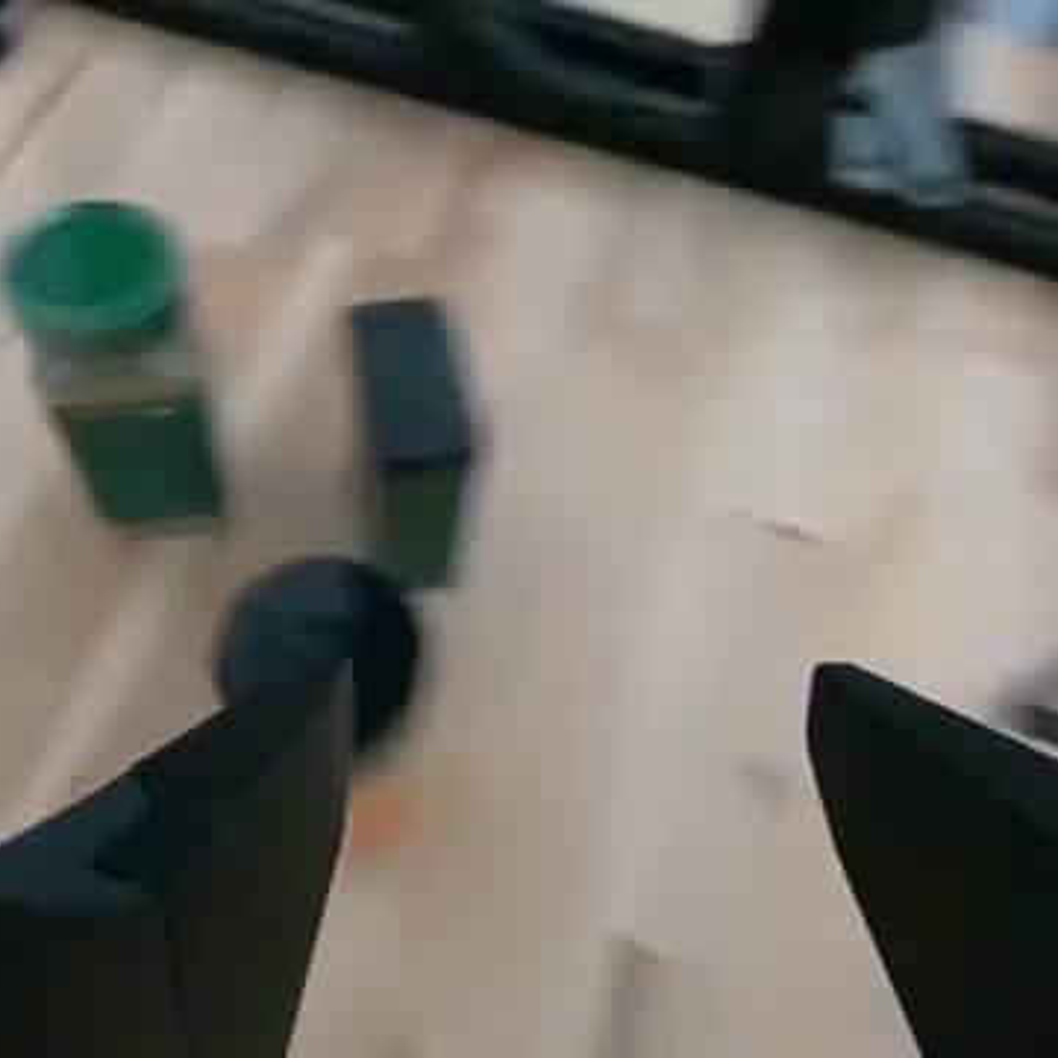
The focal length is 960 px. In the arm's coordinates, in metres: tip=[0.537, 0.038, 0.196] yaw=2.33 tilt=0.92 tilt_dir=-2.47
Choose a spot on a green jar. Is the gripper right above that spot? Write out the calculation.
Green jar: at (92, 263)
Where the gripper would land: (460, 953)
Gap right in the image ≈ -0.109 m
Gap up in the image ≈ 0.147 m
Image right, in the arm's axes = (cos(yaw), sin(yaw)) = (cos(2.33), sin(2.33)) = (-0.688, 0.725)
Image up, in the arm's axes = (-sin(yaw), cos(yaw)) = (-0.725, -0.688)
Move = gap right × image right + gap up × image up = -0.109 × (-0.688, 0.725) + 0.147 × (-0.725, -0.688) = (-0.032, -0.180) m
Target = tip + move = (0.537, 0.038) + (-0.032, -0.180) = (0.505, -0.142) m
Distance to move = √((-0.032)² + (-0.180)²) = 0.183 m
Lined up (within 0.02 m)? 0.183 ≥ 0.02, so no
